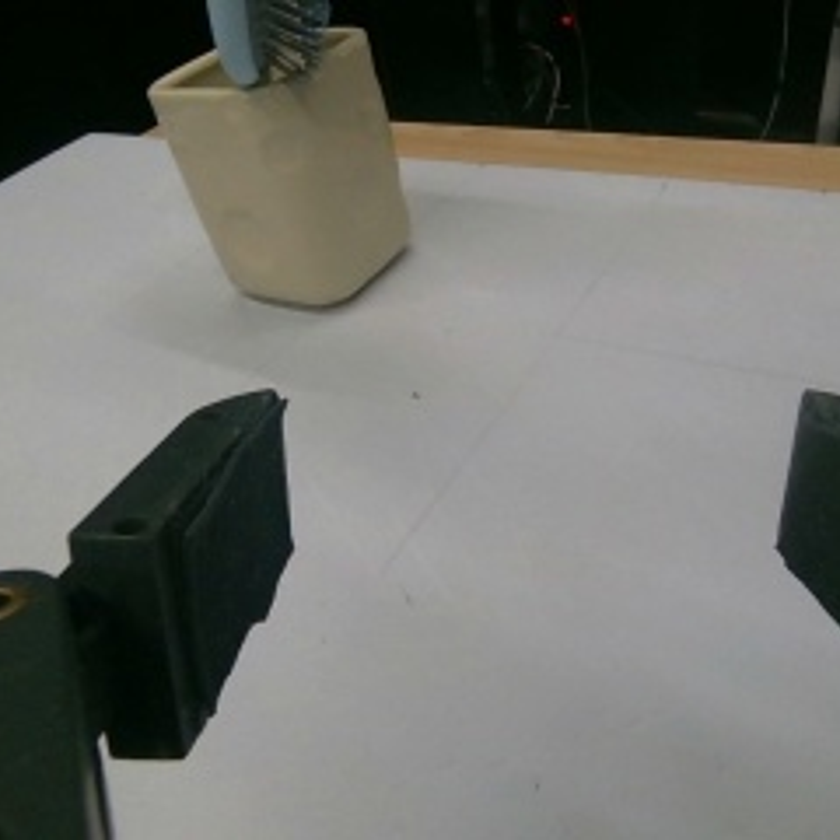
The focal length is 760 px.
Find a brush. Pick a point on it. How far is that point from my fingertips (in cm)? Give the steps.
Where the fingertips would meet: at (535, 464), depth ≈ 11.2 cm
Brush: at (288, 54), depth ≈ 29.4 cm
Ahead = object depth − fingertip depth = 29.4 − 11.2 = 18.2 cm
Right of the fingertips ≈ -8.1 cm
Down from the fingertips ≈ -14.9 cm
Straight-line distance = √(ahead² + right² + down²) = √(18.2² + (-8.1)² + (-14.9)²) = 24.9 cm
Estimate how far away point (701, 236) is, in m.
0.369
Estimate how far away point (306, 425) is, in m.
0.311
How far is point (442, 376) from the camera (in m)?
0.321
